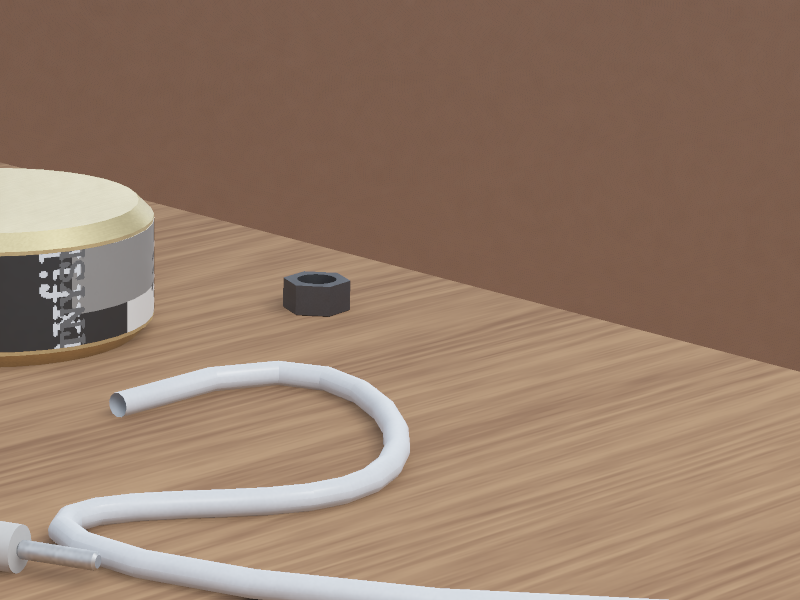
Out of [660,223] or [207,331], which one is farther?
[660,223]

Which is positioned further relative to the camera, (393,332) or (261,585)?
(393,332)

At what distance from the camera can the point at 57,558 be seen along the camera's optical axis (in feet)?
2.026

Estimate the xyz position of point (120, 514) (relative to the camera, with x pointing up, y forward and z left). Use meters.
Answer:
(-0.046, 0.652, 0.060)

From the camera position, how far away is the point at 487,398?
753 millimetres

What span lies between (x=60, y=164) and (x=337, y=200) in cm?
40.3

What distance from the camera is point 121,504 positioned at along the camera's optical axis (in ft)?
2.140

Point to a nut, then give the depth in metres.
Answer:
[316, 294], 0.823 metres

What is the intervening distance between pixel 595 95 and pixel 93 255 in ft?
12.267

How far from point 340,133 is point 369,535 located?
353.0cm

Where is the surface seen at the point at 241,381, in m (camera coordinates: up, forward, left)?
(-0.020, 0.753, 0.039)

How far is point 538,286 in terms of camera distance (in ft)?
11.075

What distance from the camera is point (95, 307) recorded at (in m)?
0.774

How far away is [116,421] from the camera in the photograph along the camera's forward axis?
2.386 feet

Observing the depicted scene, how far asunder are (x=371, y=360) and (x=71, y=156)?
10.617ft

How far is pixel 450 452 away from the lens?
0.709 m

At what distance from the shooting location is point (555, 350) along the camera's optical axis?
797 millimetres

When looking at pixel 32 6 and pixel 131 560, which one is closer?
pixel 131 560
